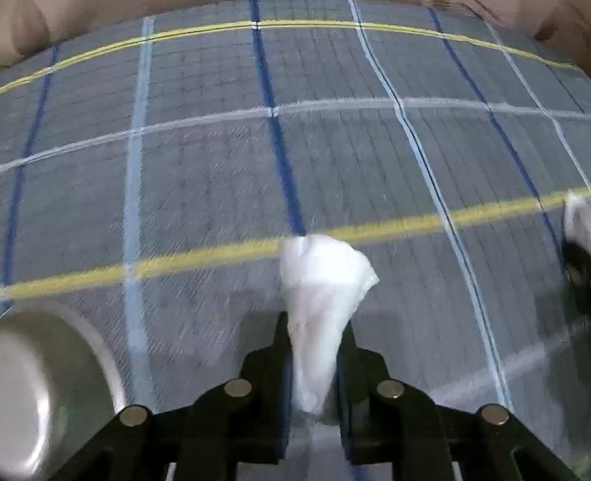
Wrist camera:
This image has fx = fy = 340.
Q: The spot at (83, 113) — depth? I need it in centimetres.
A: It's roughly 23 centimetres from the lens.
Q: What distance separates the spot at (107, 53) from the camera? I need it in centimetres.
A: The camera is 25 centimetres from the spot at (107, 53).
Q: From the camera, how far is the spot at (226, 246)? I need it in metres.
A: The spot at (226, 246) sits about 0.20 metres away.
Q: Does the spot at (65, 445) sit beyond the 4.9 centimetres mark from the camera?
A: Yes.
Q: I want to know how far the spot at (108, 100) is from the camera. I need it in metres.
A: The spot at (108, 100) sits about 0.24 metres away.
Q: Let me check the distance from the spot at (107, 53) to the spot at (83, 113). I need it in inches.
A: approx 3 inches
